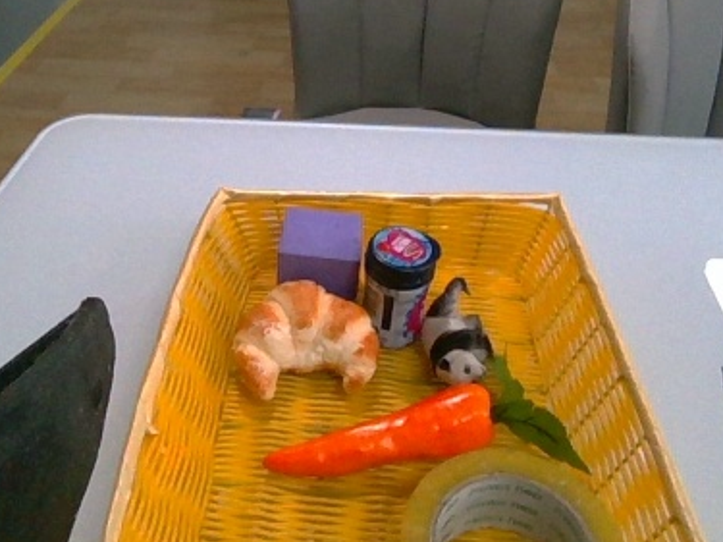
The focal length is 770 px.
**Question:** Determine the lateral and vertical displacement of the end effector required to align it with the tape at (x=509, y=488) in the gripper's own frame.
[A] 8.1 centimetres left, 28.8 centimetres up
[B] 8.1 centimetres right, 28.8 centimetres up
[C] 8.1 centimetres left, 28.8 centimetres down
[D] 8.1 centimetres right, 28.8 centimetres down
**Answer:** [D] 8.1 centimetres right, 28.8 centimetres down

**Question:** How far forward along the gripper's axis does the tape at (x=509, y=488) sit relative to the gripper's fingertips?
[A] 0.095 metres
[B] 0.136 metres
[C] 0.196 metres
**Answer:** [C] 0.196 metres

